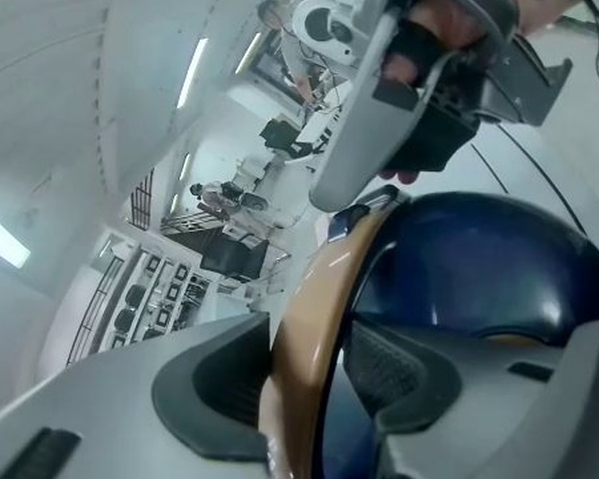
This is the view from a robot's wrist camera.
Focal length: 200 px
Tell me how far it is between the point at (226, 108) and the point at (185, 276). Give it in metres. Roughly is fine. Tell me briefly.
Looks like 4.1 meters.
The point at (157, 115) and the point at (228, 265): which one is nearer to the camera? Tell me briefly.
The point at (228, 265), it seems.
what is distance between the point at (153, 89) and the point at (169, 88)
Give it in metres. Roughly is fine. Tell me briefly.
Approximately 0.5 meters.
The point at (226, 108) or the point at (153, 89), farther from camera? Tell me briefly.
It's the point at (226, 108).
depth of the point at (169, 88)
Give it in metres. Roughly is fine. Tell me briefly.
Approximately 2.5 meters.
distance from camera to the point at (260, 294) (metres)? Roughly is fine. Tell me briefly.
That's 2.9 meters.
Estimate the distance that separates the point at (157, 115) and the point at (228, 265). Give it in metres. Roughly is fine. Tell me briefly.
Approximately 3.0 meters.
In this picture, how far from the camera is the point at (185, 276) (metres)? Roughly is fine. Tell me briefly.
2.7 meters or so.
